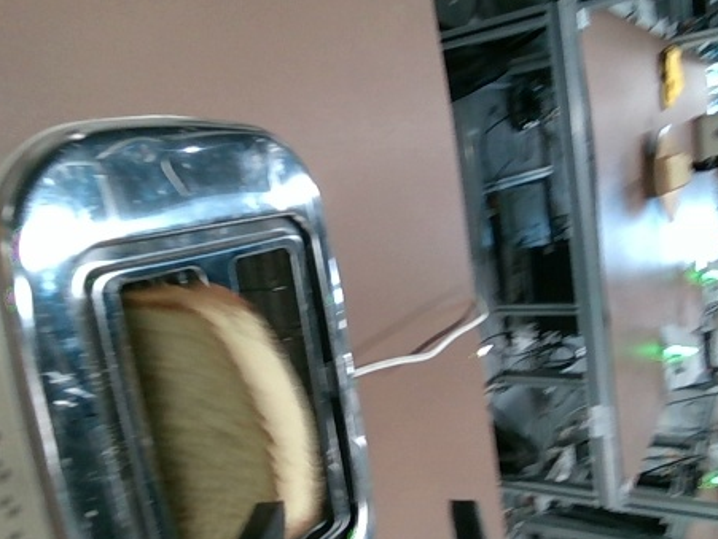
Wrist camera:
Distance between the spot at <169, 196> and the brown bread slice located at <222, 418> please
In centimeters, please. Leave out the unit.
8.1
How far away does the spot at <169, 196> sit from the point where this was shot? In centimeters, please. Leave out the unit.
22.7
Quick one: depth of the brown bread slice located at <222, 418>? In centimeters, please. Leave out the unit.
21.6
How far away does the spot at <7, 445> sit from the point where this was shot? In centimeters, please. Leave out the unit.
20.6
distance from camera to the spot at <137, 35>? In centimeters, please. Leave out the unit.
42.9
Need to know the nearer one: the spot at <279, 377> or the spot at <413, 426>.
spot at <279, 377>
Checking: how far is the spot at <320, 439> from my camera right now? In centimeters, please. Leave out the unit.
29.4
